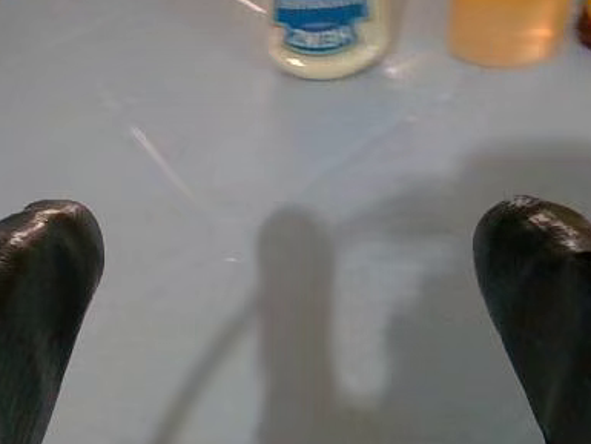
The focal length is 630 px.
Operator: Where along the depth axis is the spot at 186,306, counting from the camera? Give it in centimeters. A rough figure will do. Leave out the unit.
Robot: 21
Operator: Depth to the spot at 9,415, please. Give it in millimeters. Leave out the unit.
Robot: 69
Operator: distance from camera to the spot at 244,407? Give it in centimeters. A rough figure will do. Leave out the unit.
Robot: 19
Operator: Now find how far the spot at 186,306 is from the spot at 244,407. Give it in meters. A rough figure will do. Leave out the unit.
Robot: 0.04
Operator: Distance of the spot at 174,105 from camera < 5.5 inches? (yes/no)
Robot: no
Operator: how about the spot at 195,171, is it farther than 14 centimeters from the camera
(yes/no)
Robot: yes
